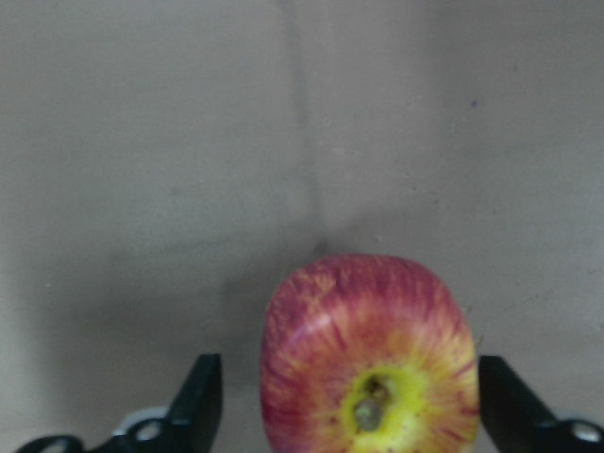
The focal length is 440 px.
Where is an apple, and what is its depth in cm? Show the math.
Pixel: (368, 360)
Endpoints: (261, 353), (474, 353)
Size in the image = 474 - 261 = 213 px
Real size ~ 6.3 cm
Distance from the camera = focal length * real size / size in the image = 440 * 6.3 / 213 = 13.0 cm
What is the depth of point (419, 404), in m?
0.125
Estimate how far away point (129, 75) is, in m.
0.173
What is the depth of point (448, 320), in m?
0.128
